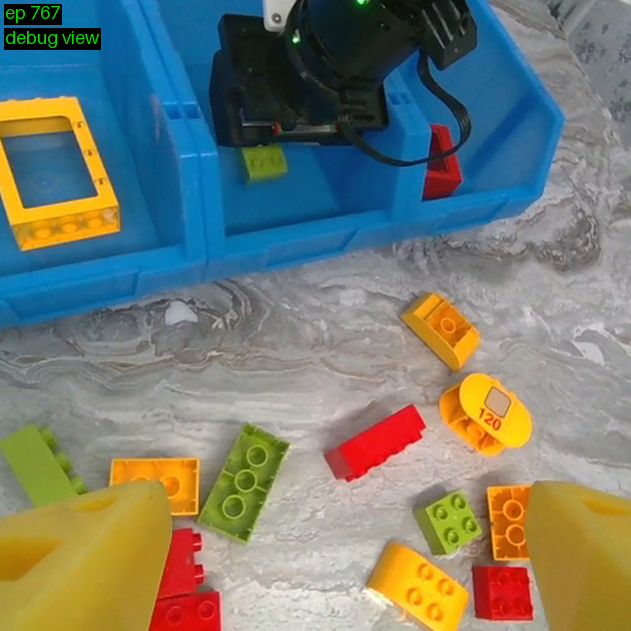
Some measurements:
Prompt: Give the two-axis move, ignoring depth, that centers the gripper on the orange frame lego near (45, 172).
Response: 21.3 cm left, 0.8 cm up

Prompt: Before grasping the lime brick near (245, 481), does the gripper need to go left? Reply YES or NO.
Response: YES

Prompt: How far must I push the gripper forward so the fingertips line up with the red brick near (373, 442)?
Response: Approximately 19.6 cm

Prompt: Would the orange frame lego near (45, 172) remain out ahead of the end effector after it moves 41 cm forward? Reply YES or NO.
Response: NO

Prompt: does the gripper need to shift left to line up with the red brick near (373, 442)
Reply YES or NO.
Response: NO

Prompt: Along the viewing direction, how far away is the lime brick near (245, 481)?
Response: Approximately 31.1 cm

